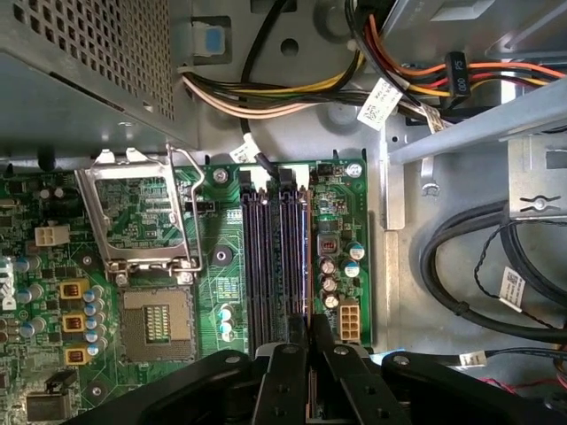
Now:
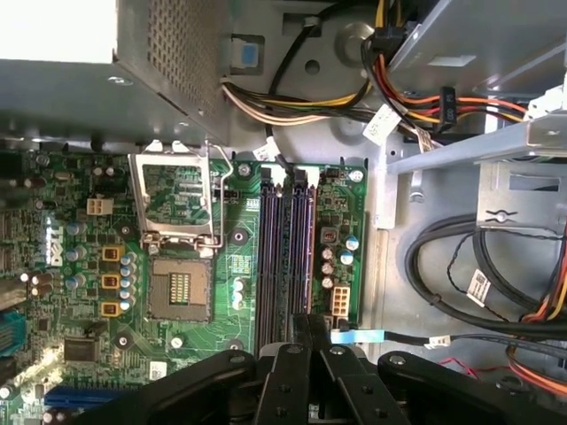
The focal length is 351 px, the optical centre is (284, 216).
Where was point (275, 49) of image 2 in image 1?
[243, 30]
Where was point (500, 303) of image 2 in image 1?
[540, 306]
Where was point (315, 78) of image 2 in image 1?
[294, 59]
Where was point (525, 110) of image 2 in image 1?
[550, 70]
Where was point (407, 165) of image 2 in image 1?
[413, 151]
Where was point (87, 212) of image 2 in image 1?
[36, 243]
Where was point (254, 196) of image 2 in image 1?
[235, 205]
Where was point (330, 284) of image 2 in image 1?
[334, 303]
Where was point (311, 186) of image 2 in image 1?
[301, 187]
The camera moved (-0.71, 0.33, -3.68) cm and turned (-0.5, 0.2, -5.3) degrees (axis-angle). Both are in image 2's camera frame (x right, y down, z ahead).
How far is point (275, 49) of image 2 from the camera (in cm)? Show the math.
Match in image 1: (243, 30)
Lens distortion: small
Corrected for the turn = (243, 30) rotated by (0.5, -0.2, 5.3) degrees = (259, 23)
Shift in y = 23 - 49 = -26 px
Pixels from centre = 23 - 216 = -193 px
Depth = (focal length * move down - pixels from centre * move ahead) / shift = (351 * 0.33 - (-193) * (-3.68)) / (-26) = (115.83 - 710.24) / (-26) = -594.41 / (-26) = 22.9 cm
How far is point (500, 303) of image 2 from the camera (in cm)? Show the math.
Match in image 1: (540, 306)
Lens distortion: small
Corrected for the turn = (540, 306) rotated by (0.5, -0.2, 5.3) degrees = (528, 326)
Shift in x = 528 - 500 = 28 px
Pixels from centre = 528 - 284 = 244 px
Depth = (focal length * move right - pixels from centre * move ahead) / shift = (351 * (-0.71) - 244 * (-3.68)) / 28 = (-249.21 - (-897.92)) / 28 = 648.71 / 28 = 23.2 cm
